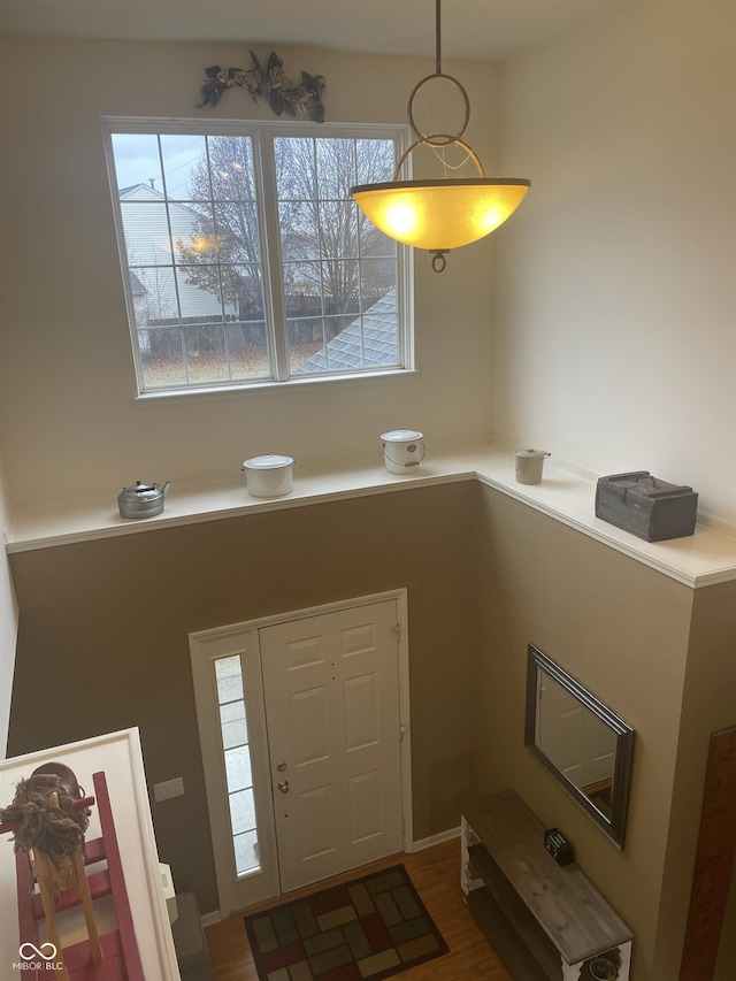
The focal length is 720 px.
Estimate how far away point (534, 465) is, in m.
3.816
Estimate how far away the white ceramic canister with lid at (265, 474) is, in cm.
379.9
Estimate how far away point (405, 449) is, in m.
4.098
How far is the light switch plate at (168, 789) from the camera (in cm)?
393.2
